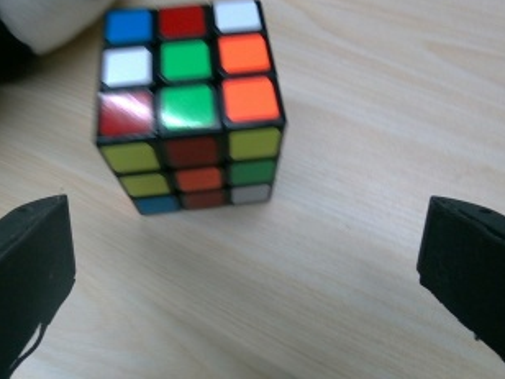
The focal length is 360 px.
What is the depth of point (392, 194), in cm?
15.3
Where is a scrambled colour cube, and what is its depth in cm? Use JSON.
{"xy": [189, 100], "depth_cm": 10.8}
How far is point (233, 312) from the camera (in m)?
0.133
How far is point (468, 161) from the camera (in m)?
0.159
